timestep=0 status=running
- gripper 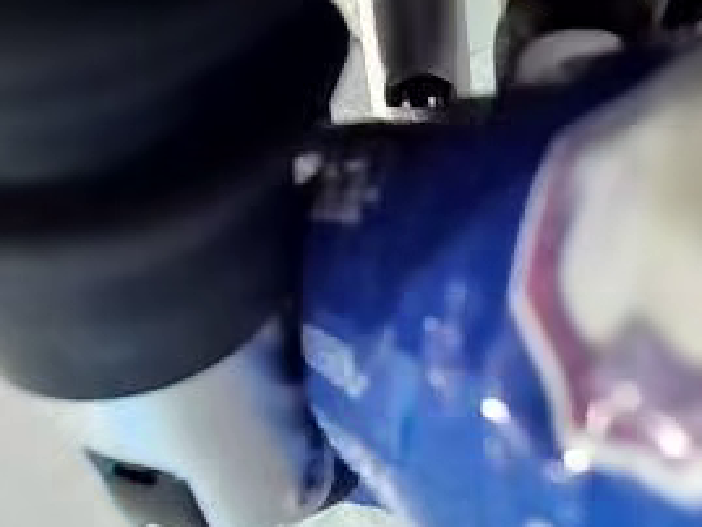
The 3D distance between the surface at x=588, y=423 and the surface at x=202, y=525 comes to 0.082 m.
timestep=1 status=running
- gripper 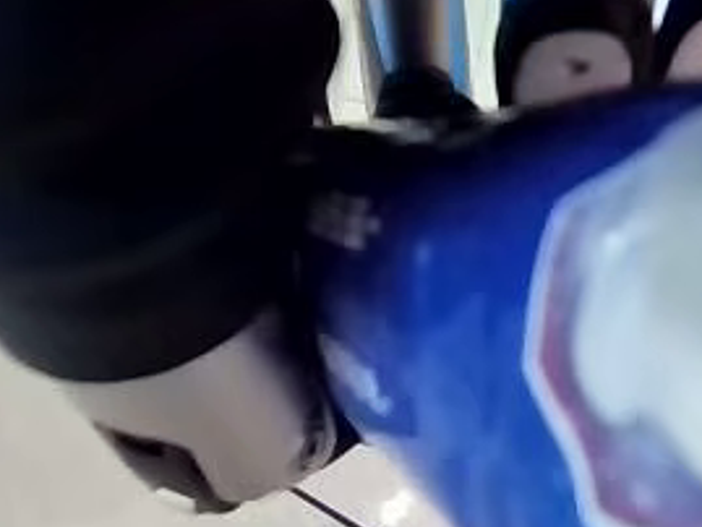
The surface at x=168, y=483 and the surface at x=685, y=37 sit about 0.089 m from each other.
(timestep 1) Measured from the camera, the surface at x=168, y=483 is 0.101 m away.
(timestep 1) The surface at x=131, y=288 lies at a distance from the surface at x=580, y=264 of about 0.040 m.
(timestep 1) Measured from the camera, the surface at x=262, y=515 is 0.593 m away.
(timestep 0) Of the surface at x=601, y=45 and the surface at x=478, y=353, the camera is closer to the surface at x=478, y=353.
